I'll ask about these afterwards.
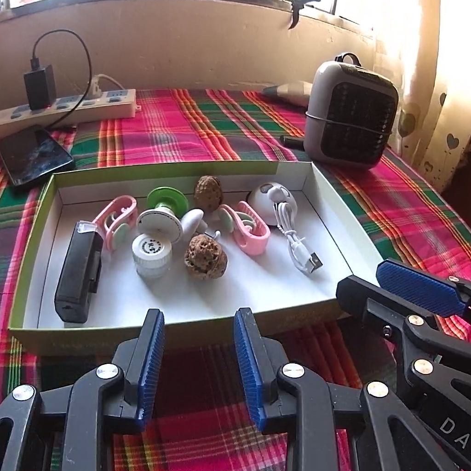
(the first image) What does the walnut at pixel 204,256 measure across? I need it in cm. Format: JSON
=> {"result_cm": 2.8}
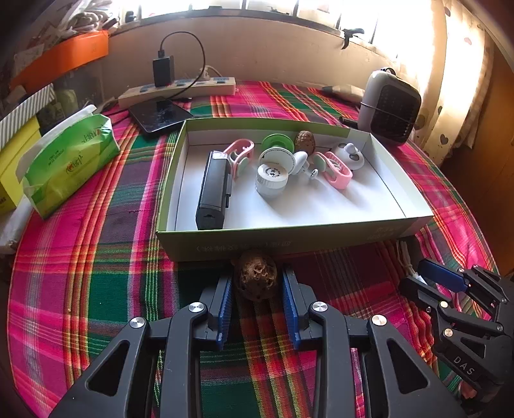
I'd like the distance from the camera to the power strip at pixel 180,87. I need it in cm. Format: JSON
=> {"result_cm": 30.5}
